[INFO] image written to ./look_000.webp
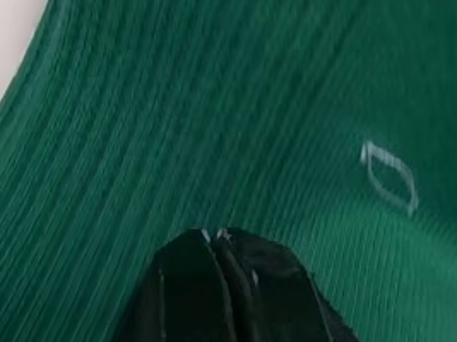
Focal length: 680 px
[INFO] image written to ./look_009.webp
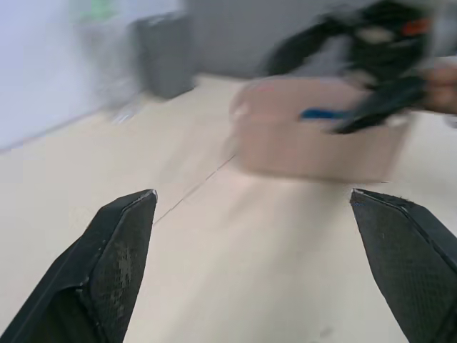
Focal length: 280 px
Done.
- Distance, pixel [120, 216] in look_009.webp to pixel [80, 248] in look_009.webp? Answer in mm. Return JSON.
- {"result_mm": 12}
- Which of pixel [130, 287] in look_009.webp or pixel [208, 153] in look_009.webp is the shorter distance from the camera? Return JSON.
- {"result": "pixel [130, 287] in look_009.webp"}
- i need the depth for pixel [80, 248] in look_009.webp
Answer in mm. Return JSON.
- {"result_mm": 61}
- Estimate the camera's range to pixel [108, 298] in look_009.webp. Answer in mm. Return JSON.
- {"result_mm": 62}
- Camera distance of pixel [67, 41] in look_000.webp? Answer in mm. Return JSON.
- {"result_mm": 102}
